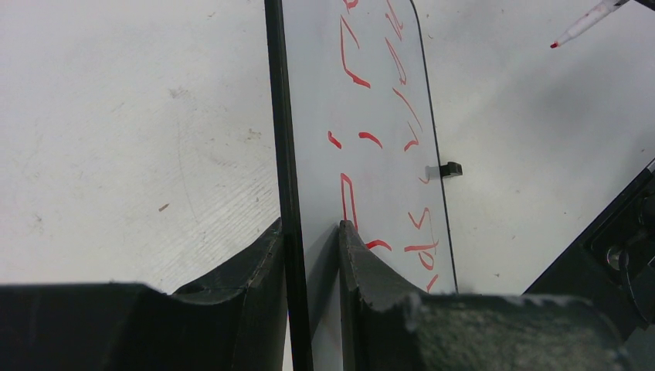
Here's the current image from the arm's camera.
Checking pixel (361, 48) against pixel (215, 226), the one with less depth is pixel (361, 48).
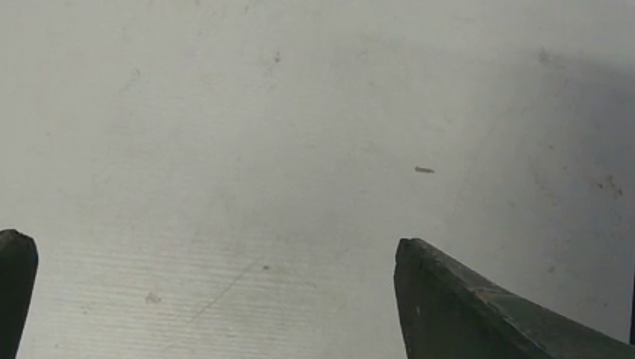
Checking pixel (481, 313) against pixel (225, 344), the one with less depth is pixel (481, 313).
